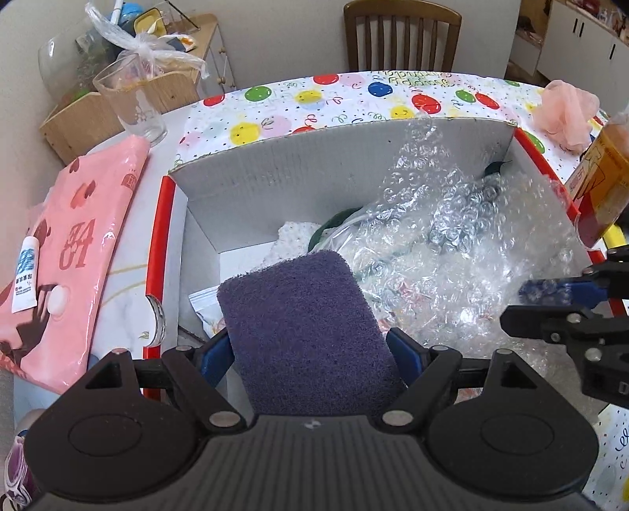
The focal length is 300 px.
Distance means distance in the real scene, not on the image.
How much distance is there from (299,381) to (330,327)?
26mm

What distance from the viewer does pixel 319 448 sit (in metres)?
0.049

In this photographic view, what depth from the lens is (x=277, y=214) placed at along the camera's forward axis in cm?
23.5

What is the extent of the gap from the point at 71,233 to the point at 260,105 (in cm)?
32.2

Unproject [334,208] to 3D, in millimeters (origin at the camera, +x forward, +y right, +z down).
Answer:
(239, 19, -43)

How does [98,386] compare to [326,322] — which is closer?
[98,386]

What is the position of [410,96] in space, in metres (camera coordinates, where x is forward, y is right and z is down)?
(0.368, 0.146, -0.242)

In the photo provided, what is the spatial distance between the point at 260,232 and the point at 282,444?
8.45 inches

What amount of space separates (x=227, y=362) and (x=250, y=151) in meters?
0.134

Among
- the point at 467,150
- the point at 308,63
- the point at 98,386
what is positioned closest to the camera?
the point at 98,386

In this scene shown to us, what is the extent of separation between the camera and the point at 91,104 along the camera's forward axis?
0.352 metres

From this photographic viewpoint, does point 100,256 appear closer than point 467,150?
No

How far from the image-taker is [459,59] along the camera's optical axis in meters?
0.933

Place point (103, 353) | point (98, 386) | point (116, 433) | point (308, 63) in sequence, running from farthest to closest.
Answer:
point (308, 63) → point (103, 353) → point (98, 386) → point (116, 433)

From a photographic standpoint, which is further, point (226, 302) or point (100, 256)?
point (100, 256)

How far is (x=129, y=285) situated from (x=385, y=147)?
271 mm

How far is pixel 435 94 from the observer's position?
370 millimetres

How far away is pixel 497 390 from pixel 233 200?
0.204 m

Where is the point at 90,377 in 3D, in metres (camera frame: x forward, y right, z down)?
(0.065, -0.067, 0.035)

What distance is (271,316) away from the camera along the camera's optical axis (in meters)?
0.124

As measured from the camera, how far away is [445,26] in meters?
0.741

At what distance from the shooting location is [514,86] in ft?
1.288

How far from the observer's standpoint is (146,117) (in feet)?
1.155
